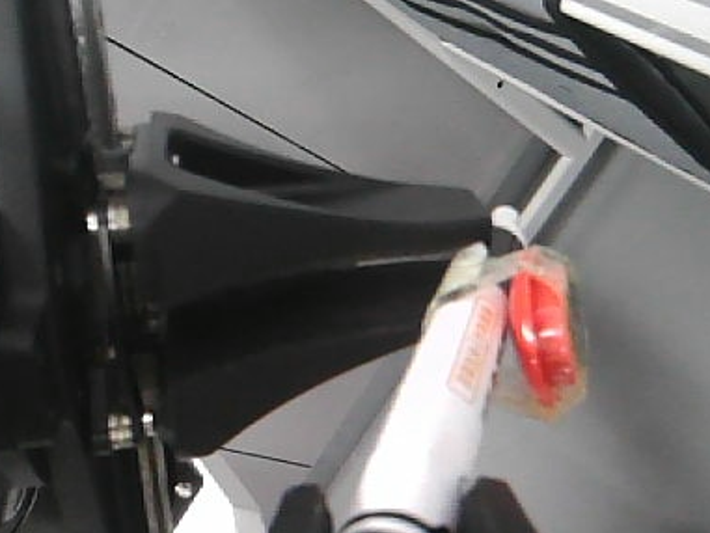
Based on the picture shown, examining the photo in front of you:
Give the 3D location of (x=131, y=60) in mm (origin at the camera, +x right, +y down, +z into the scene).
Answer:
(-208, -192, 878)

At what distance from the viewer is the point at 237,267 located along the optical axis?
6.75 inches

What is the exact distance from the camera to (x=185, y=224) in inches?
6.40

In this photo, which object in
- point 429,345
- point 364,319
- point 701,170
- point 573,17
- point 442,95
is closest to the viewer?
point 429,345

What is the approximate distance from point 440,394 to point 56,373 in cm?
7.1

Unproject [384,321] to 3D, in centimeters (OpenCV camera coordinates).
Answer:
(0.6, 1.1, 19.0)

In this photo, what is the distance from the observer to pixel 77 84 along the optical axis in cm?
16.9

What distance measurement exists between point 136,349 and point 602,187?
1.150 metres

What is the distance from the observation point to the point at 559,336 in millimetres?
153

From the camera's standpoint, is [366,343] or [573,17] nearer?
[366,343]

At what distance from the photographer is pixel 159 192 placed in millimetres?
160

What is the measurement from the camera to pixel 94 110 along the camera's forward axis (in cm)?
17.3

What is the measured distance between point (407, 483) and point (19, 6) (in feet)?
0.336

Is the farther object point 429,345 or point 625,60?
point 625,60

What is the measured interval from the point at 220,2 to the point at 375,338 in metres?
0.755

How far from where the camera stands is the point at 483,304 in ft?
0.506

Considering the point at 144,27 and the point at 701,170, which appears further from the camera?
the point at 144,27

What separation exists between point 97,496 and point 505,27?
0.455m

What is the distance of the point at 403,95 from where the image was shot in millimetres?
1040

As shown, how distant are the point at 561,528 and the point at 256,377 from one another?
1.043 meters

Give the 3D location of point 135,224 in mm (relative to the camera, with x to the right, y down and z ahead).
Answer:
(-38, -7, 160)

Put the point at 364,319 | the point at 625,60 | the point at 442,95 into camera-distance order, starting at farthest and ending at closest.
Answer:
the point at 442,95 → the point at 625,60 → the point at 364,319

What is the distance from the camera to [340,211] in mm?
181
